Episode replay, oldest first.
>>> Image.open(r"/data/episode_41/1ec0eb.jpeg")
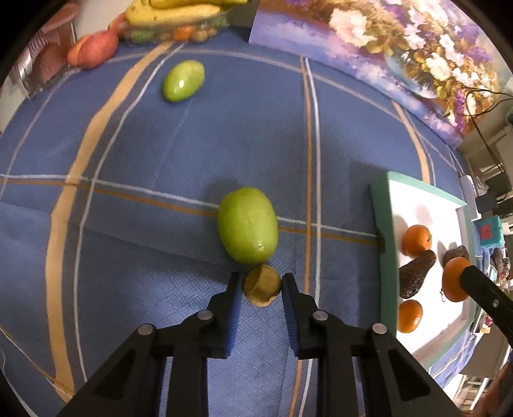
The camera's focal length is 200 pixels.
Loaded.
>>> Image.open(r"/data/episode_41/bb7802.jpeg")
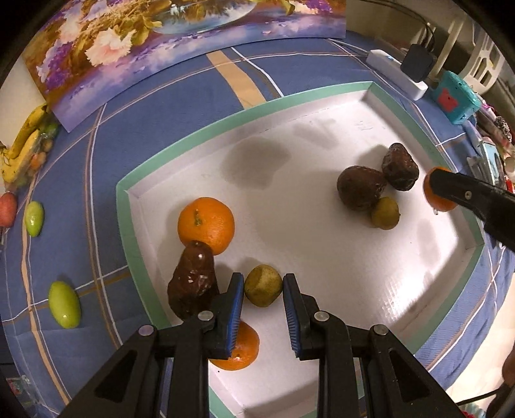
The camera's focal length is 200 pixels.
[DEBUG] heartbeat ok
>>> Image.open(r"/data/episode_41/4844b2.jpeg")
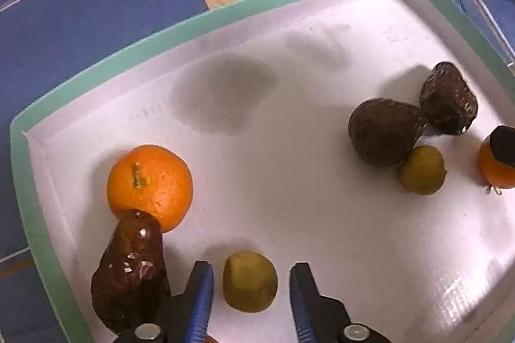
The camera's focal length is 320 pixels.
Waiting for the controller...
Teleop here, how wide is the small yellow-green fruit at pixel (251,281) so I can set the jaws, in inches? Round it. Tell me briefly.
Best guess: 1 inch.
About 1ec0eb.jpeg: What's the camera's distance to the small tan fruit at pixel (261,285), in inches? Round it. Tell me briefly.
5 inches.
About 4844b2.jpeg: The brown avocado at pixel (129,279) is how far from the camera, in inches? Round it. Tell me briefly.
Somewhere near 4 inches.
